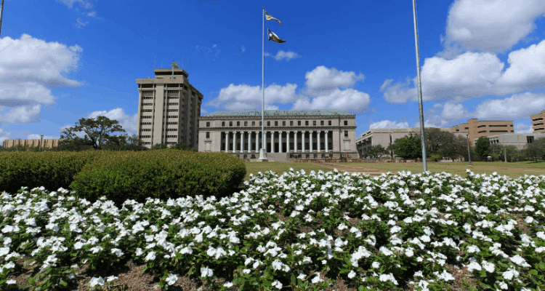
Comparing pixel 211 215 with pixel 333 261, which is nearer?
pixel 333 261

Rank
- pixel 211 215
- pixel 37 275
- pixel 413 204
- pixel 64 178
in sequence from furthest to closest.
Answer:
pixel 64 178, pixel 413 204, pixel 211 215, pixel 37 275

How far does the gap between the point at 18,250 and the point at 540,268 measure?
23.8 feet

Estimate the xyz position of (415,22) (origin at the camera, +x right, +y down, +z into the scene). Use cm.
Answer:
(723, -624, 1321)

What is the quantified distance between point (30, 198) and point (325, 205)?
6.81 meters

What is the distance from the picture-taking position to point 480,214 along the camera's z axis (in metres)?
5.16

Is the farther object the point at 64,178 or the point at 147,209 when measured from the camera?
the point at 64,178

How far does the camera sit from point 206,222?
15.1 feet

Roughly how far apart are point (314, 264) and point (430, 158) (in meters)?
66.6

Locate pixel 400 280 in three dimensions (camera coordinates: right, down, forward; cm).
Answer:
(172, 182, 353)

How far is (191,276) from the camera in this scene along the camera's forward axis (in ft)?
11.8

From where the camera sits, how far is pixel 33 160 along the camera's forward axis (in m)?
8.24

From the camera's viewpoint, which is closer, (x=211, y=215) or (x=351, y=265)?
(x=351, y=265)

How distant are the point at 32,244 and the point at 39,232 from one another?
20.6 inches

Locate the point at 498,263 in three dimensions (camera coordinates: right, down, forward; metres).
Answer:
(2.87, 1.50, 3.32)

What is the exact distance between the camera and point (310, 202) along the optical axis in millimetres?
5387

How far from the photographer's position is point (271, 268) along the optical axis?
3.23m

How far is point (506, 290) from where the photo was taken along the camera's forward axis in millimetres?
3018

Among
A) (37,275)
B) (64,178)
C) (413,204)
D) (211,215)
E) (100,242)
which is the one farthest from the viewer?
(64,178)

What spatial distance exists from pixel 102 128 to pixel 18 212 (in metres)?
54.0

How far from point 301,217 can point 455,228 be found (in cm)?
259

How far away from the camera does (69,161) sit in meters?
8.48

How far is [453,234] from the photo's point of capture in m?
4.35
